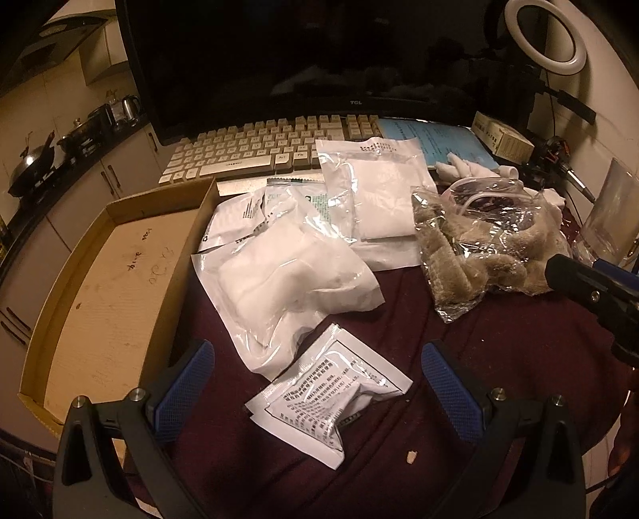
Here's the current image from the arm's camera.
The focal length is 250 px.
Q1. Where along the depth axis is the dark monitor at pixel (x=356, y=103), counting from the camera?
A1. 327 mm.

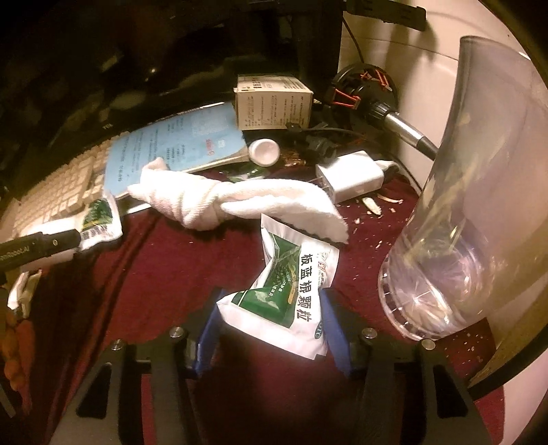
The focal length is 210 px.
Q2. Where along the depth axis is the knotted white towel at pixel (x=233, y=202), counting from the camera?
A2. 148 mm.

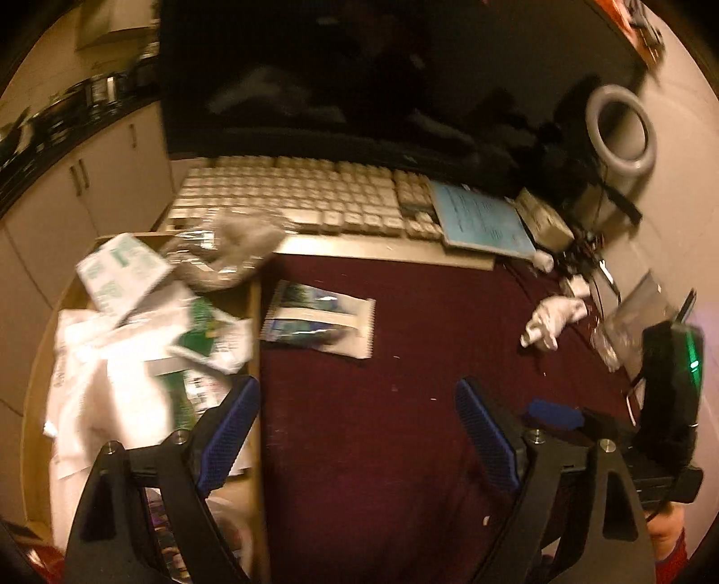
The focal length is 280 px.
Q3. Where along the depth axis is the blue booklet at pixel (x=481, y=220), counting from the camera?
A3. 360 mm.

